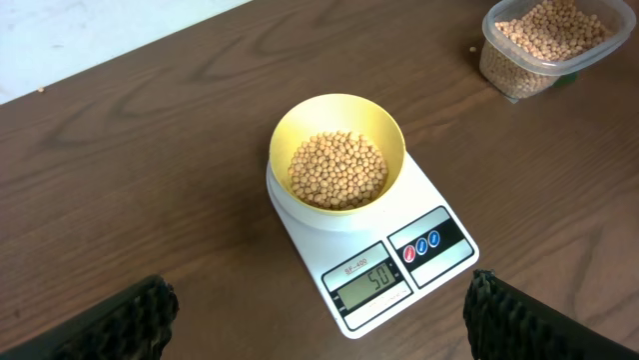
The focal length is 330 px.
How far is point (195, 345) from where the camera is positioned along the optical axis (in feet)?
0.969

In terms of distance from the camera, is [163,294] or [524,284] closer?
[163,294]

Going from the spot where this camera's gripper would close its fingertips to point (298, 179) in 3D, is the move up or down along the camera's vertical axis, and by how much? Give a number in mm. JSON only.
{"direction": "up", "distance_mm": 35}

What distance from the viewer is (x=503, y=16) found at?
390 millimetres

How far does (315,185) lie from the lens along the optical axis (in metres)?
0.308

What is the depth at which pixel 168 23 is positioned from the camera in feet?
1.536

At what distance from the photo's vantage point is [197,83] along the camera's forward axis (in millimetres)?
438

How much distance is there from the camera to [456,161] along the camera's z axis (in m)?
0.371

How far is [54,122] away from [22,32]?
107 mm

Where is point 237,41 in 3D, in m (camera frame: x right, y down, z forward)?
(-0.123, -0.202, 0.471)

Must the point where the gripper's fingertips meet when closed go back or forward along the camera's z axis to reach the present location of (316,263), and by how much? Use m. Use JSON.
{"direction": "forward", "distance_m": 0.208}

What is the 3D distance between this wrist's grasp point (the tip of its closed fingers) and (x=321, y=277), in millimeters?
211

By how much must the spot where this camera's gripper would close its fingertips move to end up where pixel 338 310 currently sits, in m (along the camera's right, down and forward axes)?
(0.016, 0.082, 0.194)

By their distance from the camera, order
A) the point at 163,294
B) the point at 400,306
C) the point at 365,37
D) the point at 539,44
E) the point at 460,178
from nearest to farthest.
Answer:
the point at 163,294, the point at 400,306, the point at 460,178, the point at 539,44, the point at 365,37

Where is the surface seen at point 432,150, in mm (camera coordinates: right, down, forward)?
(130, -35, 378)

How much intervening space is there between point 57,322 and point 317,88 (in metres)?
0.376

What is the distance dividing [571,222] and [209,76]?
0.467 metres

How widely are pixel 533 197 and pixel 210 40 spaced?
0.469 metres

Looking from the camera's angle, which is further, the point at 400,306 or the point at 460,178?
the point at 460,178

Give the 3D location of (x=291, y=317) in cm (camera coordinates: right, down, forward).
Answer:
(-2.9, 12.8, 30.4)

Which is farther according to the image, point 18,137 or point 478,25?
point 478,25

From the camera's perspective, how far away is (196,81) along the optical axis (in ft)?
1.439

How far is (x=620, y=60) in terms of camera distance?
43.2 cm

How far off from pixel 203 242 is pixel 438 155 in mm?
279

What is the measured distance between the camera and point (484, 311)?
90 mm

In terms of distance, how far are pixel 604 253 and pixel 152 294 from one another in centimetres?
40.1

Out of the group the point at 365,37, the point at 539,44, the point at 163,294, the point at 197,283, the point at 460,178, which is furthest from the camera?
the point at 365,37
